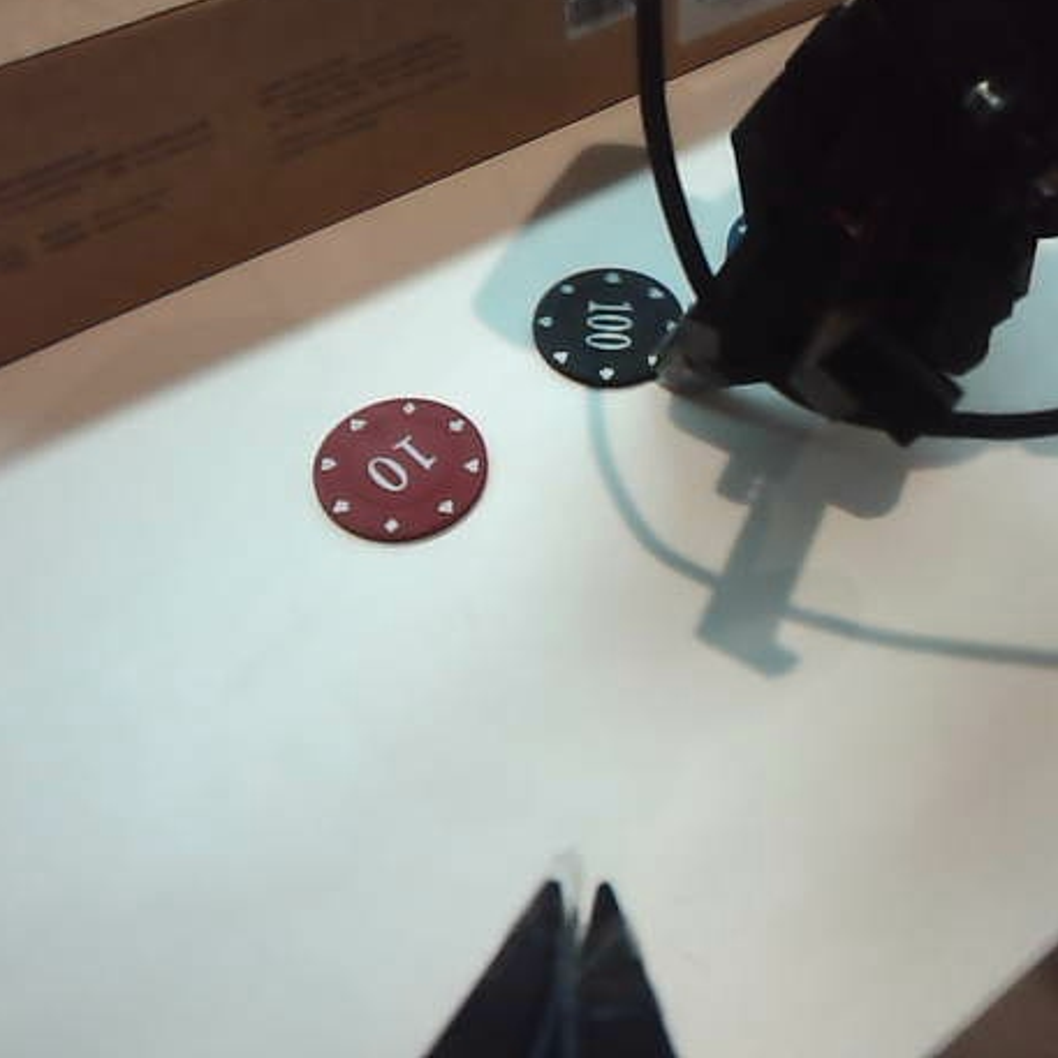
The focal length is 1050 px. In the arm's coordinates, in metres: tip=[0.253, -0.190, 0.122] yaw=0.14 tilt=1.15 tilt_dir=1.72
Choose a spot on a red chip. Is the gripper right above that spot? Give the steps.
Red chip: at (401, 468)
Spot straight below the gripper: below the image
Gap right in the image ≈ -0.056 m
Gap up in the image ≈ 0.121 m
Image right, in the arm's axes = (cos(yaw), sin(yaw)) = (cos(0.14), sin(0.14)) = (0.990, 0.140)
Image up, in the arm's axes = (-sin(yaw), cos(yaw)) = (-0.140, 0.990)
Move = gap right × image right + gap up × image up = -0.056 × (0.990, 0.140) + 0.121 × (-0.140, 0.990) = (-0.072, 0.112) m
Goal = tip + move = (0.253, -0.190) + (-0.072, 0.112) = (0.181, -0.078) m
Distance to move = √((-0.072)² + 0.112²) = 0.133 m
Lined up (within 0.02 m)? 0.133 ≥ 0.02, so no
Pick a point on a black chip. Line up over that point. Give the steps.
Black chip: at (600, 322)
Spot straight below the gripper: below the image
Gap right in the image ≈ -0.014 m
Gap up in the image ≈ 0.169 m
Image right, in the arm's axes = (cos(yaw), sin(yaw)) = (cos(0.14), sin(0.14)) = (0.990, 0.140)
Image up, in the arm's axes = (-sin(yaw), cos(yaw)) = (-0.140, 0.990)
Move = gap right × image right + gap up × image up = -0.014 × (0.990, 0.140) + 0.169 × (-0.140, 0.990) = (-0.038, 0.165) m
Goal = tip + move = (0.253, -0.190) + (-0.038, 0.165) = (0.215, -0.025) m
Distance to move = √((-0.038)² + 0.165²) = 0.169 m
Lined up to begin with (within 0.02 m)? 0.169 ≥ 0.02, so no
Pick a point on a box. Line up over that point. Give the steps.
Box: at (96, 172)
Spot straight below the gripper: below the image
Gap right in the image ≈ -0.123 m
Gap up in the image ≈ 0.170 m
Image right, in the arm's axes = (cos(yaw), sin(yaw)) = (cos(0.14), sin(0.14)) = (0.990, 0.140)
Image up, in the arm's axes = (-sin(yaw), cos(yaw)) = (-0.140, 0.990)
Move = gap right × image right + gap up × image up = -0.123 × (0.990, 0.140) + 0.170 × (-0.140, 0.990) = (-0.146, 0.151) m
Goal = tip + move = (0.253, -0.190) + (-0.146, 0.151) = (0.107, -0.039) m
Distance to move = √((-0.146)² + 0.151²) = 0.210 m
Lined up to begin with (within 0.02 m)? 0.210 ≥ 0.02, so no
